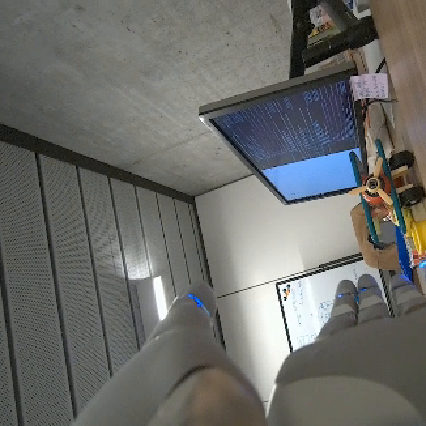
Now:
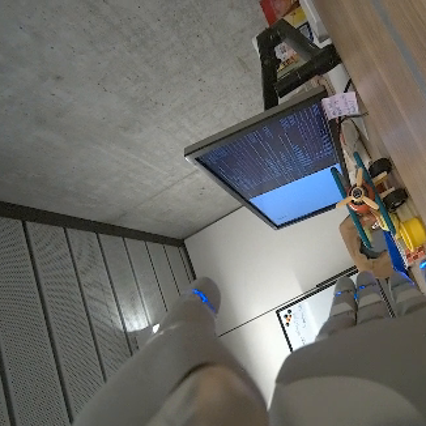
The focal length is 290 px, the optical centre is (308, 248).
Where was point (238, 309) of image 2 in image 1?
[239, 274]
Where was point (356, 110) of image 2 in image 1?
[385, 94]
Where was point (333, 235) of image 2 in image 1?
[343, 219]
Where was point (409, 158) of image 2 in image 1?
out of view
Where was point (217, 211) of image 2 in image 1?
[231, 173]
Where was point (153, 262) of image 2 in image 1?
[162, 215]
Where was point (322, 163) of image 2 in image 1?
[341, 145]
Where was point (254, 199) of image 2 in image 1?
[266, 170]
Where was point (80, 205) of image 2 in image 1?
[94, 146]
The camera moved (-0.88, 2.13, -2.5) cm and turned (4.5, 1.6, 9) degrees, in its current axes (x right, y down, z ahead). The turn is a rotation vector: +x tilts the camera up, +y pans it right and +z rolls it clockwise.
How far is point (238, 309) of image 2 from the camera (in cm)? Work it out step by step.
Same point in image 1: (239, 274)
Lens distortion: small, but non-square pixels can throw off triangulation
Estimated depth: about 237.2 cm
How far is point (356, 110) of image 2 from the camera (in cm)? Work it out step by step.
Same point in image 1: (385, 94)
Lens distortion: small, but non-square pixels can throw off triangulation
Estimated depth: about 70.6 cm
